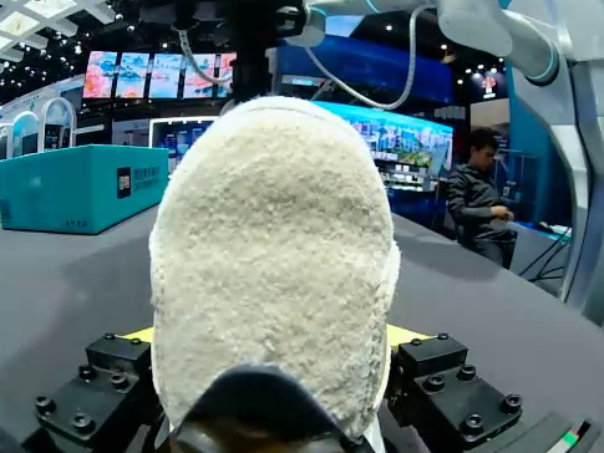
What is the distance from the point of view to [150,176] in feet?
1.693

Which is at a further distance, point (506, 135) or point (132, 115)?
point (132, 115)

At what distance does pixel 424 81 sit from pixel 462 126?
1569 mm

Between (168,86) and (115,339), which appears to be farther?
(168,86)

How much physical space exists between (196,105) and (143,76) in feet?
4.089

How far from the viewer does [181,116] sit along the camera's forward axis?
4236 millimetres

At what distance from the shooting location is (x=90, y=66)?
9.972 feet

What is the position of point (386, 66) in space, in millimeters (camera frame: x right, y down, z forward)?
(931, -1718, 2361)

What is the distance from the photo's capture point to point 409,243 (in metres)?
0.398

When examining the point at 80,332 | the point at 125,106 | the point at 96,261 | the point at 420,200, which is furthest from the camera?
the point at 125,106

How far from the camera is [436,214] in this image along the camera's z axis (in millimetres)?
2544

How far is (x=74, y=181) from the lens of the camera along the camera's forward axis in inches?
11.19

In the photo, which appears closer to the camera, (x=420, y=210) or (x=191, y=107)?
(x=420, y=210)

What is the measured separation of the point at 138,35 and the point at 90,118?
6.093ft

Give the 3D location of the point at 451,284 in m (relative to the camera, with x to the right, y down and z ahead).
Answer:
(0.164, 0.062, 0.251)

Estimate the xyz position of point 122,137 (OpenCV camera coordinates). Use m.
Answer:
(-3.370, -1.712, 3.949)

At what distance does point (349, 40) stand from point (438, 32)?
150.7 cm

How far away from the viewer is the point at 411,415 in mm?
59

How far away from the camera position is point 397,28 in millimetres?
2838

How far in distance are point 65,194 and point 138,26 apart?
481.9 centimetres

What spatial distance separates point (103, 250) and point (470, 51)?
176.20 inches

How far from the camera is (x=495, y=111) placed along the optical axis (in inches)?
119.38

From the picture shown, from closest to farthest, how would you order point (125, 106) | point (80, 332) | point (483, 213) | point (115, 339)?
point (115, 339) → point (80, 332) → point (483, 213) → point (125, 106)
